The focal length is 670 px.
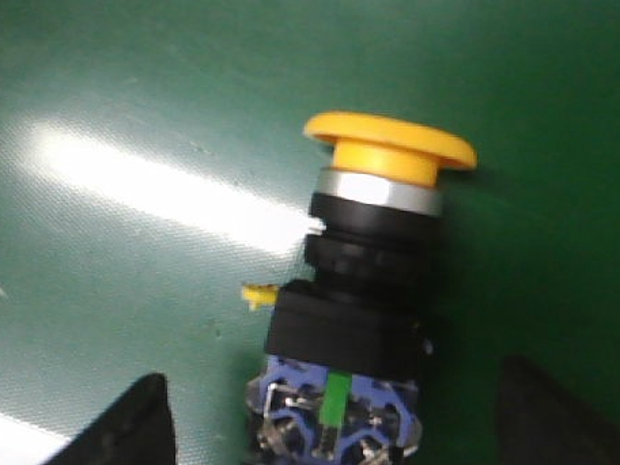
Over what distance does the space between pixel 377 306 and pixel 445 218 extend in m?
0.041

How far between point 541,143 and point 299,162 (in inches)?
2.39

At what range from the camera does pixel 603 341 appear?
0.162m

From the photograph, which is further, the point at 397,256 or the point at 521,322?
the point at 521,322

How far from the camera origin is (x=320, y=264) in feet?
0.458

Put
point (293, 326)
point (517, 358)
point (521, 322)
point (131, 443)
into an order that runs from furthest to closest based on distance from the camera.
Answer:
point (521, 322) > point (293, 326) > point (517, 358) > point (131, 443)

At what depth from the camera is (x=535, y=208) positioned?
165mm

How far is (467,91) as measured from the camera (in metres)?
0.168

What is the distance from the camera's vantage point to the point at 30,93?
0.180 metres

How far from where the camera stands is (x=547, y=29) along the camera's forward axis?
167 millimetres

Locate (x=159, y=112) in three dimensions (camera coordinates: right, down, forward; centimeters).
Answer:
(-3.9, -3.1, 17.6)

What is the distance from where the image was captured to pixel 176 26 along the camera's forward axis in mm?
177

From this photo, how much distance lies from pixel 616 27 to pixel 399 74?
5.4 cm

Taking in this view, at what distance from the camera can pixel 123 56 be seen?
0.583ft

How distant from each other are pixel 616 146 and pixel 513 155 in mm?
25

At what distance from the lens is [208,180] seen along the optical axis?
17.4cm

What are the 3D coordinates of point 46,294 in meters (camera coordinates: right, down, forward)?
(-0.068, 0.016, 0.176)

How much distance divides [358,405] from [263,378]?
0.021m

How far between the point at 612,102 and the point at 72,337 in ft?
0.487

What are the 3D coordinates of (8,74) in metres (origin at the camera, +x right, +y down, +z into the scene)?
(-0.080, -0.042, 0.181)

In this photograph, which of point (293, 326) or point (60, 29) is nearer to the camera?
point (293, 326)

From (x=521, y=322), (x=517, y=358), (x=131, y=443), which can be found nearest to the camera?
(x=131, y=443)

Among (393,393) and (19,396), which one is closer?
(393,393)
